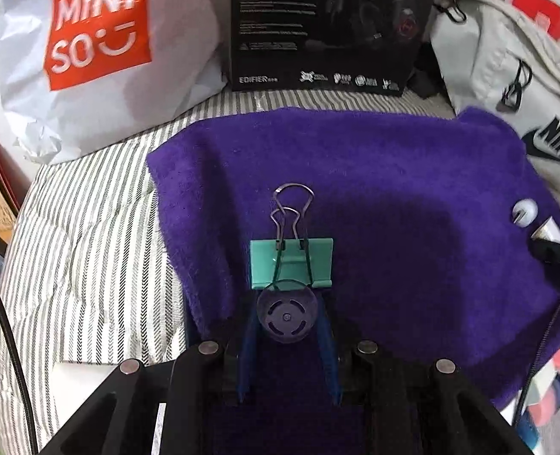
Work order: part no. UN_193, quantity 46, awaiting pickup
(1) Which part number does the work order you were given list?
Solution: UN_193
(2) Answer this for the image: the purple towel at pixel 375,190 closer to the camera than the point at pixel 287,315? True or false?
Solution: false
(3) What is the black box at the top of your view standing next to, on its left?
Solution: A white plastic bag
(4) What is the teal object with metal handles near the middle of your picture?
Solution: A binder clip
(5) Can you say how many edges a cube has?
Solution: 12 edges
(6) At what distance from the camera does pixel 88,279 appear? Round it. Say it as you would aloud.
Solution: thirteen centimetres
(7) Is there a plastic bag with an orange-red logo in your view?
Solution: Yes, there is a plastic bag with an orange-red logo.
